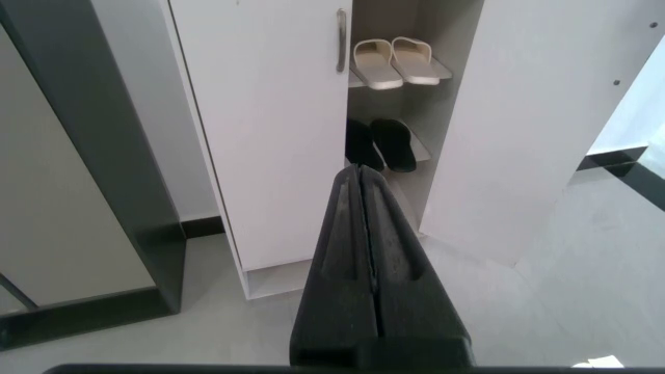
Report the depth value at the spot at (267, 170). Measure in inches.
Maybe 24.9 inches.
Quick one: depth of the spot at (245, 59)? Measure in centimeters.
It's roughly 48.6 centimeters from the lens.
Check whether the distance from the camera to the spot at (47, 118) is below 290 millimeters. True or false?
False.
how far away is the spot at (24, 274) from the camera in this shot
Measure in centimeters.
Its depth is about 66.9 centimeters.
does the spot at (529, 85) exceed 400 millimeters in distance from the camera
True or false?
True.
